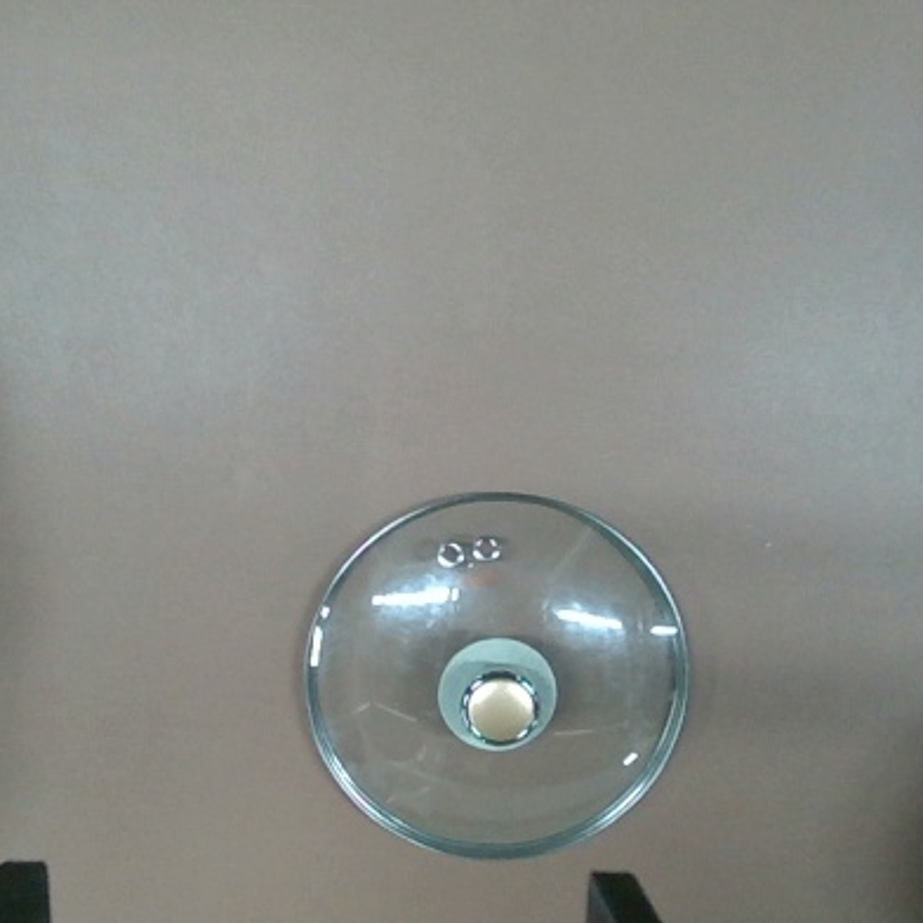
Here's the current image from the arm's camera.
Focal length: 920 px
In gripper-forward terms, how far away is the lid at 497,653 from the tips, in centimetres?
Roughly 38.5 cm.
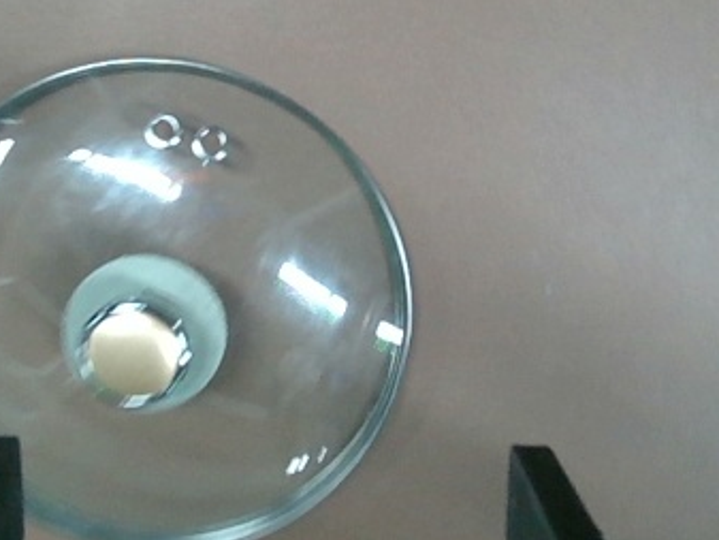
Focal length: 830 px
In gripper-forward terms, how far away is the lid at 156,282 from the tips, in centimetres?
Roughly 19.4 cm.
